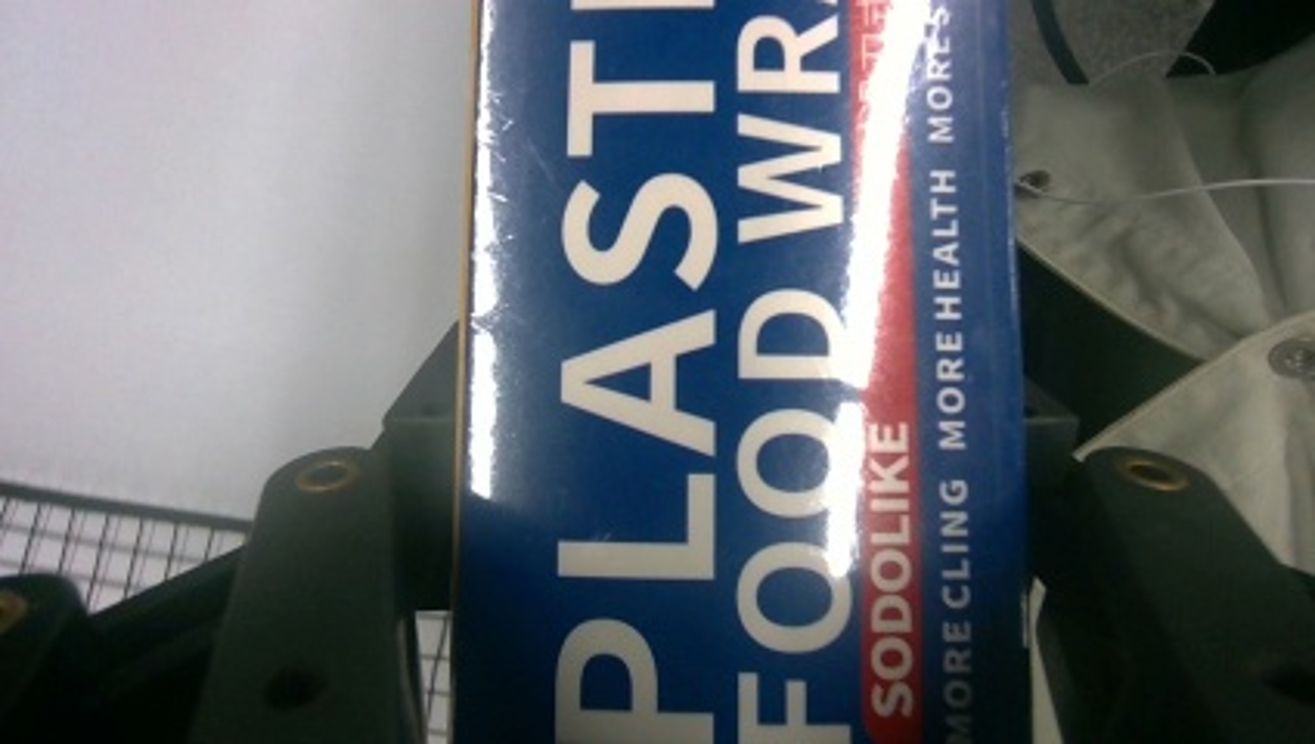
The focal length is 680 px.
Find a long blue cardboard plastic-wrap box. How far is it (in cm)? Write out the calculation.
Pixel: (742, 550)
Endpoints: (466, 372), (1018, 372)
Size in the image = 1018 - 466 = 552 px
Actual size ~ 6.0 cm
Depth = focal length * actual size / size in the image = 680 * 6.0 / 552 = 7.4 cm
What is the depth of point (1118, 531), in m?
0.065
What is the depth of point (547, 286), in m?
0.075
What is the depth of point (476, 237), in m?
0.076
